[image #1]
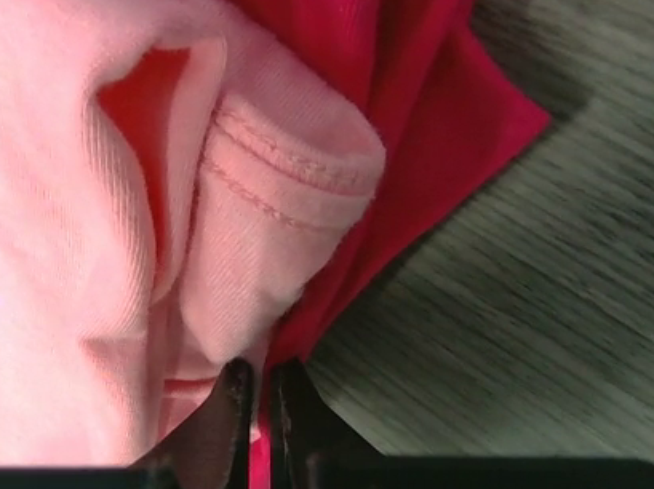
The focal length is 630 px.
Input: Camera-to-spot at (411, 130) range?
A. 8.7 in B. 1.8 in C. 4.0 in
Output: C. 4.0 in
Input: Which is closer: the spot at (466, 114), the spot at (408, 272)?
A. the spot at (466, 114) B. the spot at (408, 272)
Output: A. the spot at (466, 114)
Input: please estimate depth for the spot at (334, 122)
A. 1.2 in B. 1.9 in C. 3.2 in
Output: C. 3.2 in
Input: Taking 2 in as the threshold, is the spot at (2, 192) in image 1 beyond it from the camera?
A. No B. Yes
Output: B. Yes
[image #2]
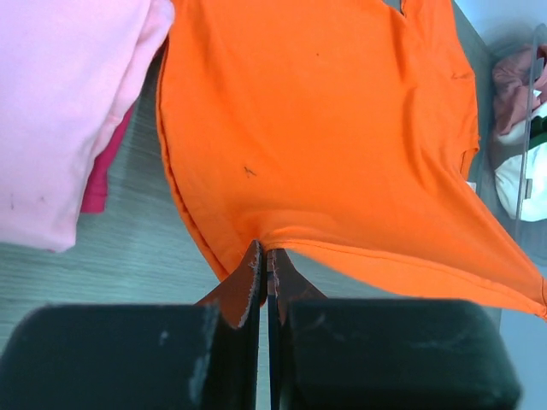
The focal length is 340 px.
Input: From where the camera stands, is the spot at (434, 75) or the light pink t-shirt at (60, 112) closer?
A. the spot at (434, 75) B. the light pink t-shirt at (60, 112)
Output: B. the light pink t-shirt at (60, 112)
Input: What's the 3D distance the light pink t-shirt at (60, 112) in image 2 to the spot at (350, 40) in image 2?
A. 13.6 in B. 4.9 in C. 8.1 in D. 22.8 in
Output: A. 13.6 in
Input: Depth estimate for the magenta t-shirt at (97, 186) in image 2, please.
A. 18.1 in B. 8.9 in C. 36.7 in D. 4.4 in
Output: B. 8.9 in
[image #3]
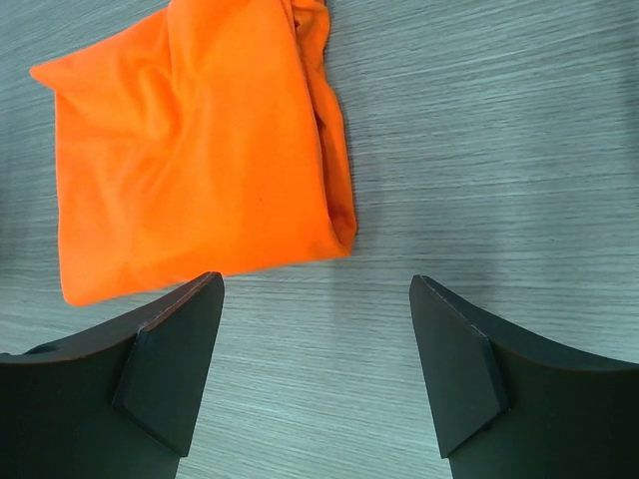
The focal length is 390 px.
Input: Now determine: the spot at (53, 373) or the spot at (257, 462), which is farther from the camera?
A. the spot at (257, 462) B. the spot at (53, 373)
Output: A. the spot at (257, 462)
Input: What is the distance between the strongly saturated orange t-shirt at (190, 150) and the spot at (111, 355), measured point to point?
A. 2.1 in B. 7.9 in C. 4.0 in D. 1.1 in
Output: B. 7.9 in
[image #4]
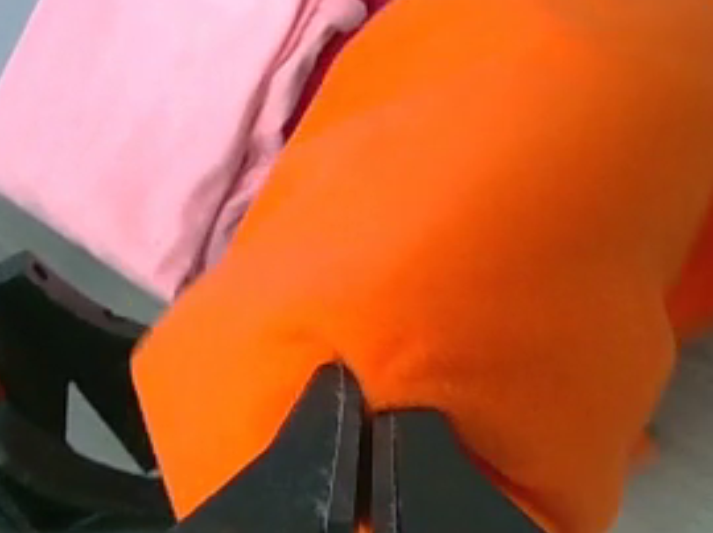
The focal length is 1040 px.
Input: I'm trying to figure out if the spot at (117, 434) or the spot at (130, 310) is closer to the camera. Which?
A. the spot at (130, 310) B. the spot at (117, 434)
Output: B. the spot at (117, 434)
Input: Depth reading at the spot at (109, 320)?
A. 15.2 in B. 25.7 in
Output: A. 15.2 in
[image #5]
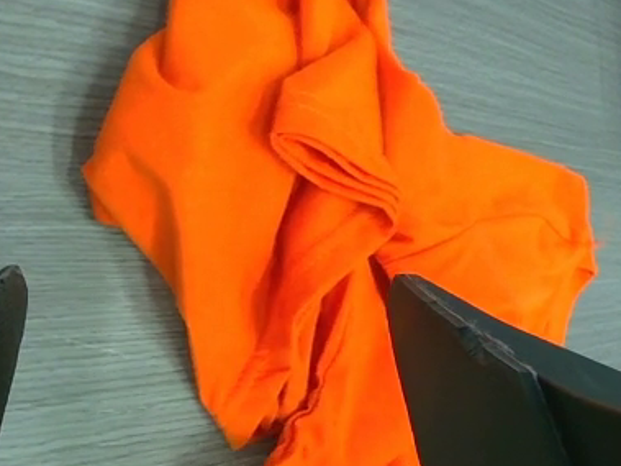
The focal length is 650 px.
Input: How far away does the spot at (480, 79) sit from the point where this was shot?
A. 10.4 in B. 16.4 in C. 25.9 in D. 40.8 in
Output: B. 16.4 in
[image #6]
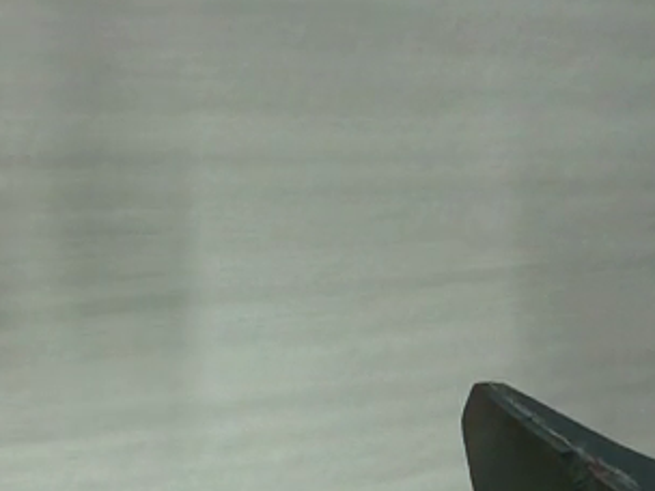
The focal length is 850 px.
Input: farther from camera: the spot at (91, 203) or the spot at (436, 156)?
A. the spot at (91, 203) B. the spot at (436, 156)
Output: B. the spot at (436, 156)
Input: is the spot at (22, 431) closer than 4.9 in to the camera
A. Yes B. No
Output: B. No
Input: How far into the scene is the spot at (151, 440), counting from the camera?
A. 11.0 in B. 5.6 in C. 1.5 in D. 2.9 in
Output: A. 11.0 in
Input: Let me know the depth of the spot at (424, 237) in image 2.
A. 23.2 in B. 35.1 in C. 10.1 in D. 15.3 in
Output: D. 15.3 in
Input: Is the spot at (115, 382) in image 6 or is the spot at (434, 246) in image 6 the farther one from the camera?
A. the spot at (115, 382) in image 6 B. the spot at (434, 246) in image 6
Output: B. the spot at (434, 246) in image 6
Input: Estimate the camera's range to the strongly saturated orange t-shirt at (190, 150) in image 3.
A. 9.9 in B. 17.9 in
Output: A. 9.9 in
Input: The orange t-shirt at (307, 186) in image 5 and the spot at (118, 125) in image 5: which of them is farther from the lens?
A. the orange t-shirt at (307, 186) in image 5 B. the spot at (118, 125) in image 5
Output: A. the orange t-shirt at (307, 186) in image 5
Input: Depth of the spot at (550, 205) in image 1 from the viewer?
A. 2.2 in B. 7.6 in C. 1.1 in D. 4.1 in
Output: D. 4.1 in
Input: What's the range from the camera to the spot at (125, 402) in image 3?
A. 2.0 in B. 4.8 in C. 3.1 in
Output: C. 3.1 in
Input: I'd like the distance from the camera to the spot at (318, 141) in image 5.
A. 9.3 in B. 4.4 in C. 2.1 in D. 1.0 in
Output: A. 9.3 in
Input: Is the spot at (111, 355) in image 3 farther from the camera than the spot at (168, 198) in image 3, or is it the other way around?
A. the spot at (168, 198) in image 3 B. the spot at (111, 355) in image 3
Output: A. the spot at (168, 198) in image 3
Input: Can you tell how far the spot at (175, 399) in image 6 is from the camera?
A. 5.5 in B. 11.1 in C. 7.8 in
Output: B. 11.1 in
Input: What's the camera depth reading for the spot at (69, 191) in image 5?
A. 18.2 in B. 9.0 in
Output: B. 9.0 in
